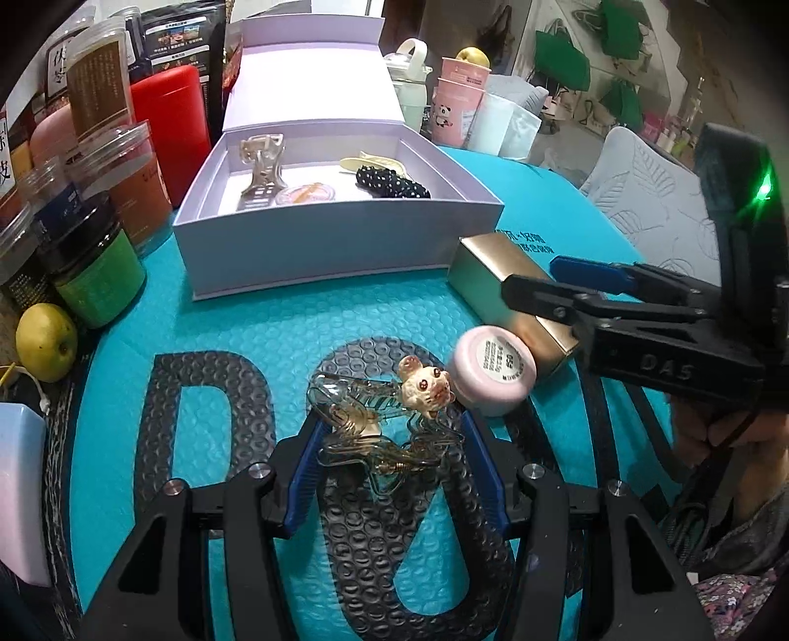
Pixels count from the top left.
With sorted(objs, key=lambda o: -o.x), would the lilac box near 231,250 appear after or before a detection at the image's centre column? After.
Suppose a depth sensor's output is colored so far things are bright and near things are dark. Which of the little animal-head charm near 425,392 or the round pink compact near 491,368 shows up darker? The little animal-head charm.
